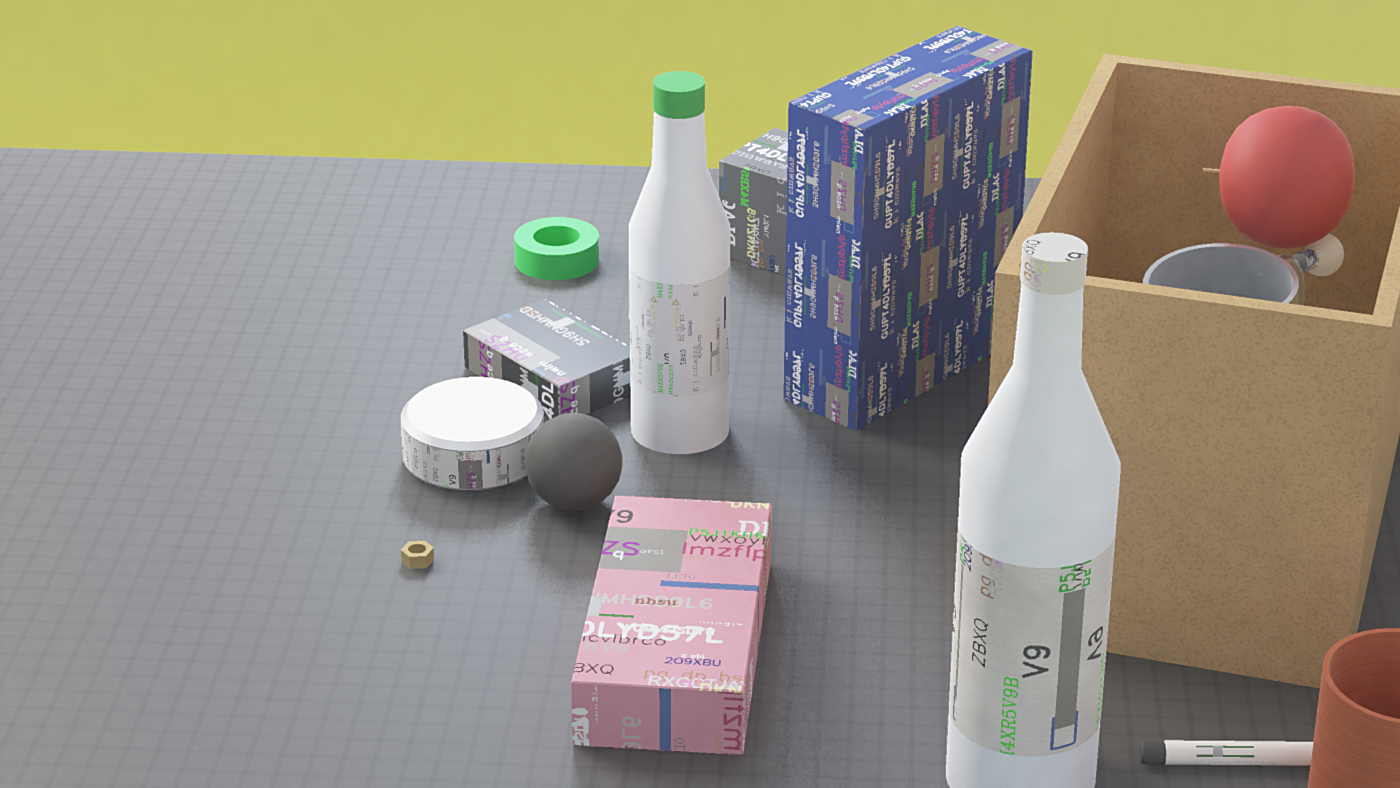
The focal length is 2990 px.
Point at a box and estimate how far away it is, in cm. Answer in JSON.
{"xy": [673, 627], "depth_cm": 157.1}
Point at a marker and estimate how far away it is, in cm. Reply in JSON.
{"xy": [1225, 753], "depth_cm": 152.7}
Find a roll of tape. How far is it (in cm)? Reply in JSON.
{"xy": [556, 248], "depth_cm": 200.6}
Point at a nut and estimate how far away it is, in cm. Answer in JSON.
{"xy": [417, 554], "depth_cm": 169.3}
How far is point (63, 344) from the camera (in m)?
1.928
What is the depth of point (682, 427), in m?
1.798
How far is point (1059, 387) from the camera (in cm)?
139.6
